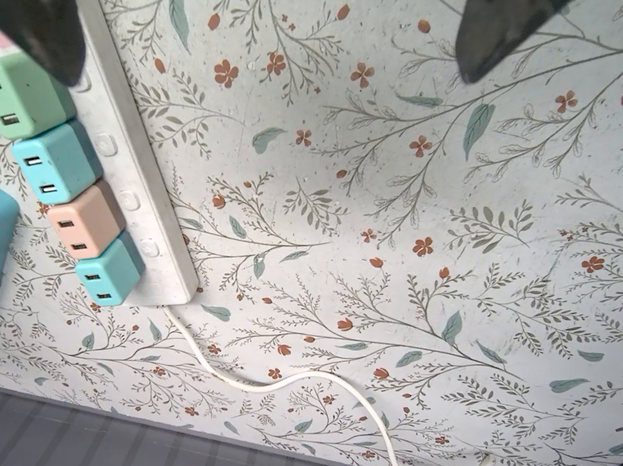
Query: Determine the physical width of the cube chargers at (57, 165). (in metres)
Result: 0.05 m
